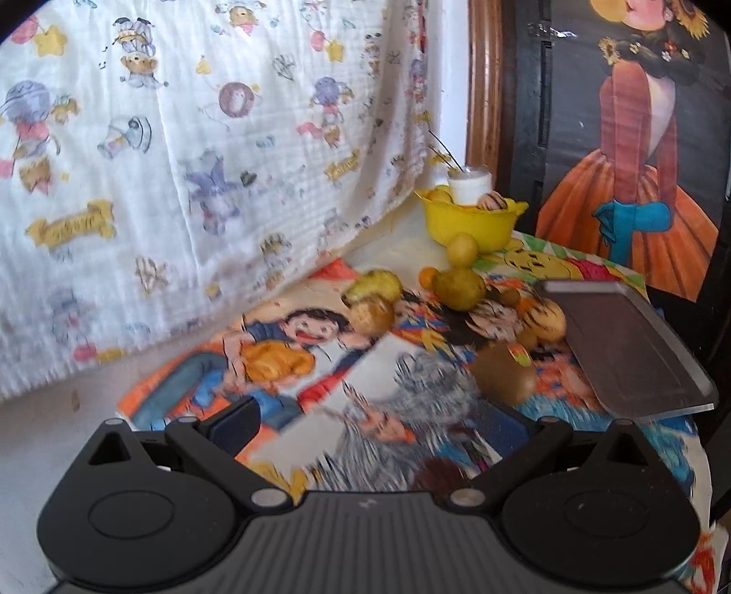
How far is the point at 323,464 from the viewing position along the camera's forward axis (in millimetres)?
222

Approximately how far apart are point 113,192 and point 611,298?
2.114 feet

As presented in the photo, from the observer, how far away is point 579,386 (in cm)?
29.9

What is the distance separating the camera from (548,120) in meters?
0.708

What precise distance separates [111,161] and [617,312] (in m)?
0.625

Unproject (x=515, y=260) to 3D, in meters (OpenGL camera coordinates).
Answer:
(0.284, 0.110, -0.607)

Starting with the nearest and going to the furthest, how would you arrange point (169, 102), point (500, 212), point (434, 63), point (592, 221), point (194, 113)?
point (169, 102), point (194, 113), point (500, 212), point (434, 63), point (592, 221)

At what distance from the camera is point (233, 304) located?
0.316 meters

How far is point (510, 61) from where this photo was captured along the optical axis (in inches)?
26.14

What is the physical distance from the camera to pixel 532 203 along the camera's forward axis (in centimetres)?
84.7

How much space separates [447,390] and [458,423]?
0.042 m

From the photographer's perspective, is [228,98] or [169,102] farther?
[228,98]

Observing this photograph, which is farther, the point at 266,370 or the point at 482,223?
the point at 482,223

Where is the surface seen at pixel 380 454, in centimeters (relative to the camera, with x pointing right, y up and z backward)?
(0.9, -10.1, -23.6)

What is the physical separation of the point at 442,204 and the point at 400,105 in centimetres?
18.8

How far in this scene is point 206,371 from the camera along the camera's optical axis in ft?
0.980

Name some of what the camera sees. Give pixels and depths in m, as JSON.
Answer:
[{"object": "cartoon-printed mat", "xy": [293, 366], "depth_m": 0.325}, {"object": "yellow bowl", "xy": [471, 224], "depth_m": 0.545}, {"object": "patterned cloth", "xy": [206, 160], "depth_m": 0.235}, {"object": "green-yellow fruit", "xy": [459, 288], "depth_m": 0.403}, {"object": "striped yellow fruit", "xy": [546, 320], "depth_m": 0.346}, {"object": "brown kiwi", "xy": [503, 377], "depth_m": 0.268}]

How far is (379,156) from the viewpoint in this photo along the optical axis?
486 mm
